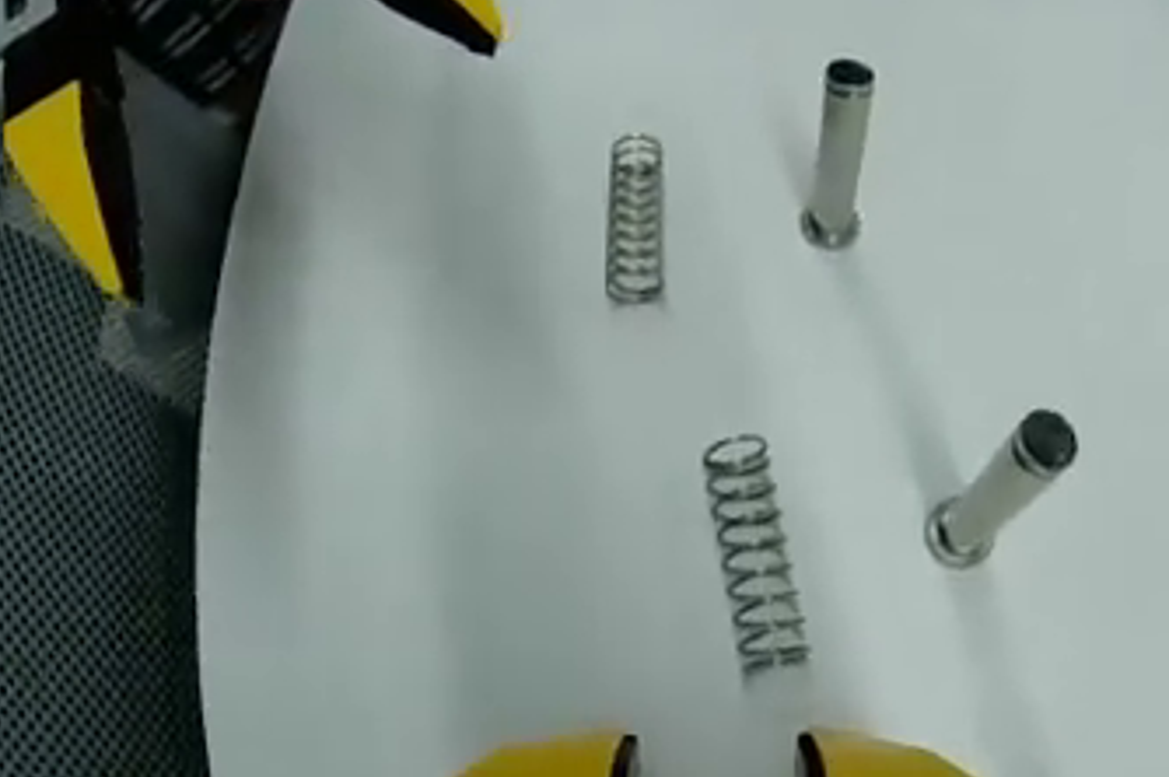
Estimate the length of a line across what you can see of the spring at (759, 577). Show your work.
Physical size ≈ 5.5 cm
Edge pixels: (733, 439), (776, 666)
Size in the image = √((776 − 733)² + (666 − 439)²) = 231 px
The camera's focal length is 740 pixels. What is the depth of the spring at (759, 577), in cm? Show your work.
Distance from the camera = focal length × physical size / size in the image = 740 × 5.5 / 231 = 17.6 cm
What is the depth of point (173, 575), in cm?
19.4
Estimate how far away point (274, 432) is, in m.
0.19
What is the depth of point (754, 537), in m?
0.17
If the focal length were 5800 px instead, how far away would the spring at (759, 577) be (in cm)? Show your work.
Distance from the camera = focal length × physical size / size in the image = 5800 × 5.5 / 231 = 138.1 cm
